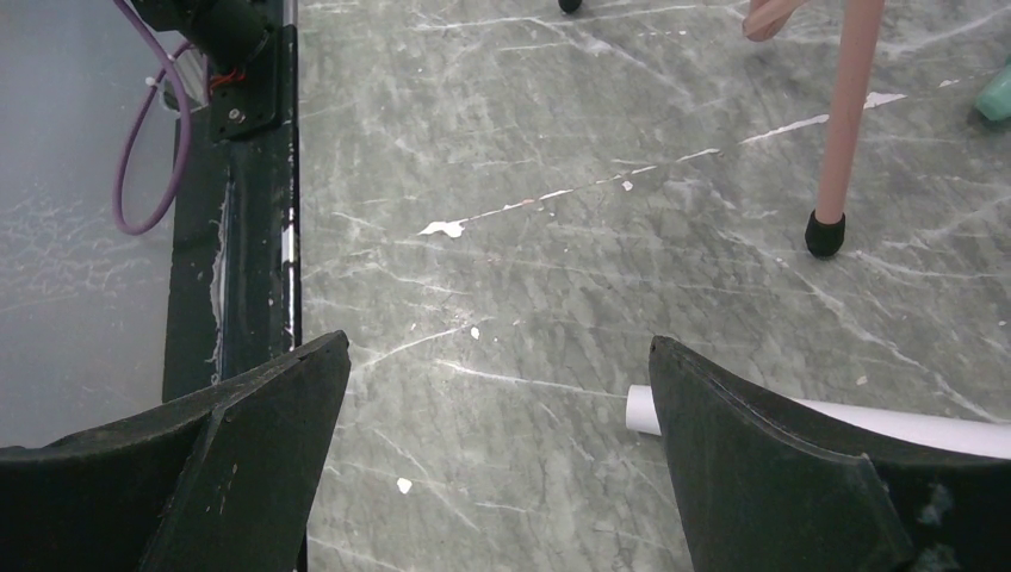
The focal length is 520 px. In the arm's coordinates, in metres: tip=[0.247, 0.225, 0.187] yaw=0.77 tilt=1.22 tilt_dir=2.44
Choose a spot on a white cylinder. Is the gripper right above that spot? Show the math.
White cylinder: at (974, 437)
Spot straight below the gripper: (585, 409)
Offset right in the picture ≈ 0.180 m
Offset up in the picture ≈ -0.020 m
Picture right, in the arm's axes = (cos(yaw), sin(yaw)) = (cos(0.77), sin(0.77)) = (0.718, 0.696)
Picture up, in the arm's axes = (-sin(yaw), cos(yaw)) = (-0.696, 0.718)
Move = offset right × picture right + offset up × picture up = 0.180 × (0.718, 0.696) + (-0.020) × (-0.696, 0.718) = (0.143, 0.111) m
New position = tip + move = (0.247, 0.225) + (0.143, 0.111) = (0.390, 0.336) m
Length of the move = √(0.143² + 0.111²) = 0.181 m
Lined up (within 0.02 m)? 0.181 ≥ 0.02, so no
